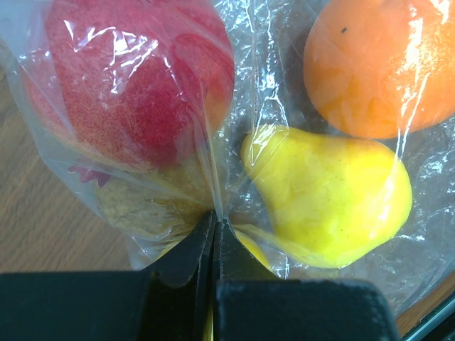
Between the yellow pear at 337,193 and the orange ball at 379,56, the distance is 64 mm.
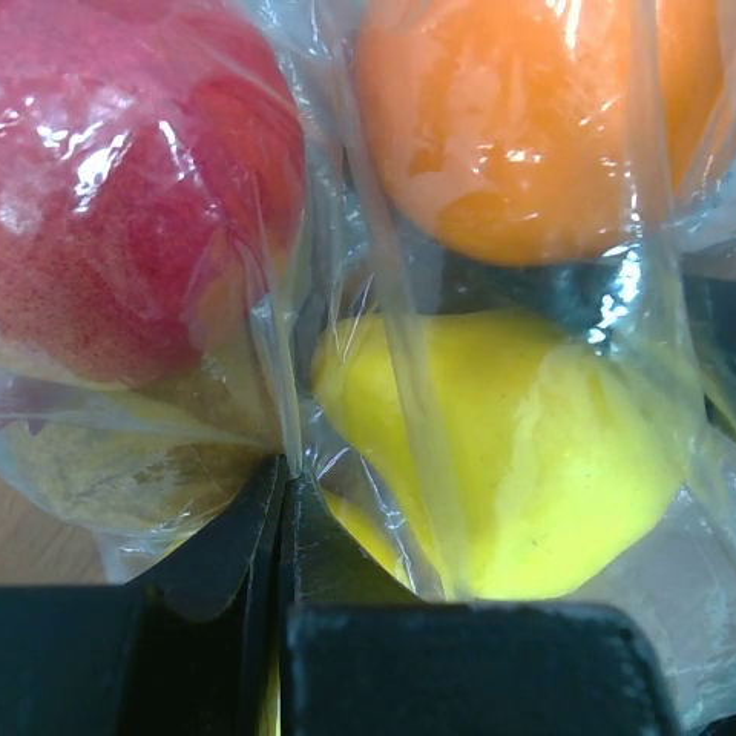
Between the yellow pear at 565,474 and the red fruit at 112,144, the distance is 119 mm.
